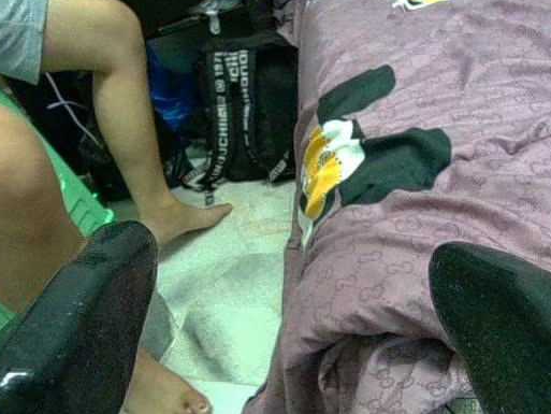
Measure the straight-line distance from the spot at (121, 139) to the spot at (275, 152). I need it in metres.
0.401 m.
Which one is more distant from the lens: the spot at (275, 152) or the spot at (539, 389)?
The spot at (275, 152).
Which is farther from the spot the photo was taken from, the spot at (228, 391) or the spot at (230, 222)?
The spot at (230, 222).
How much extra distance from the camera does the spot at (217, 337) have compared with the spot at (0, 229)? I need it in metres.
0.377 m.
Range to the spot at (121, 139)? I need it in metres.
0.869 m.
